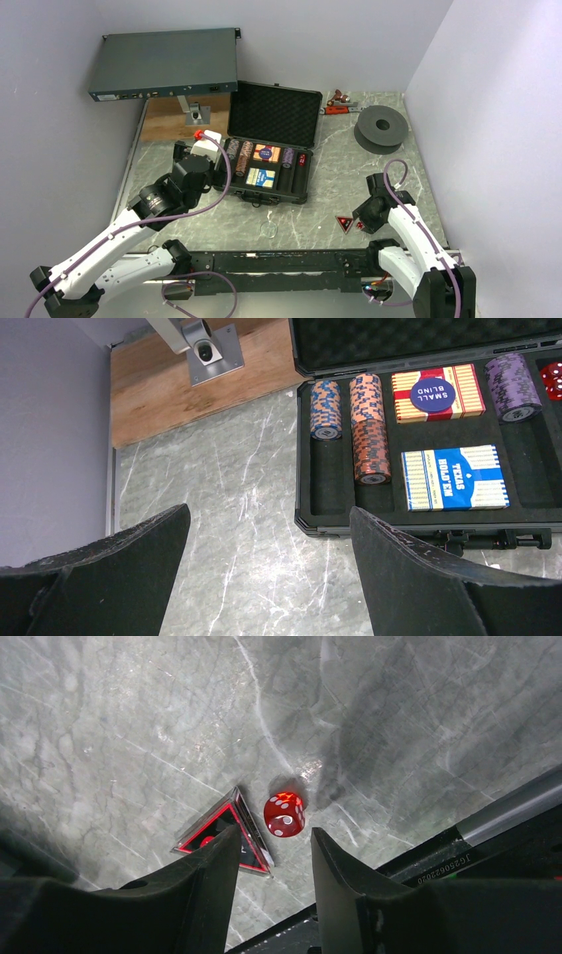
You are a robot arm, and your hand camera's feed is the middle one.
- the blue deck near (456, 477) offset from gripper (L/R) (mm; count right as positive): 185
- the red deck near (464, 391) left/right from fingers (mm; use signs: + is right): 213
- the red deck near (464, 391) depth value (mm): 321
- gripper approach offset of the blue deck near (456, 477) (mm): 106
